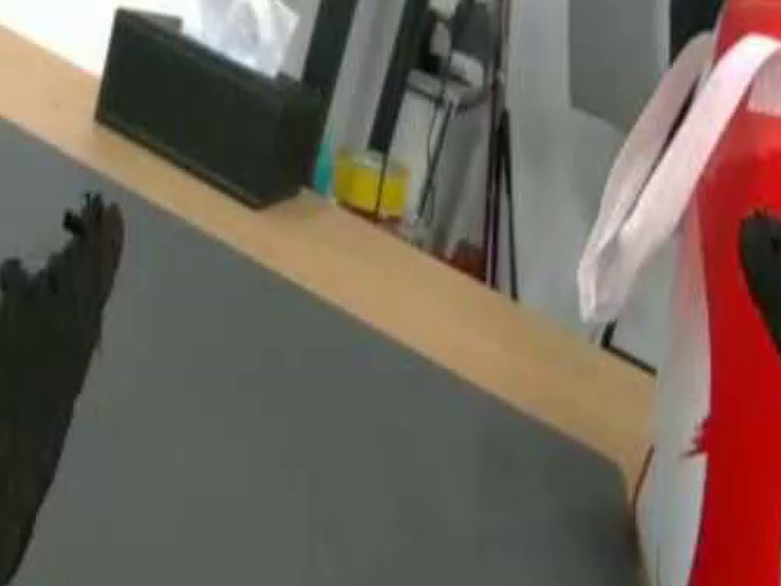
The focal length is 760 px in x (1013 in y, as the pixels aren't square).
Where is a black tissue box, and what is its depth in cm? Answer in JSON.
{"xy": [241, 127], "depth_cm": 75.6}
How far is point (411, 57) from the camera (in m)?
1.57
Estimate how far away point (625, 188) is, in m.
0.34
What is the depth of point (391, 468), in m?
0.47
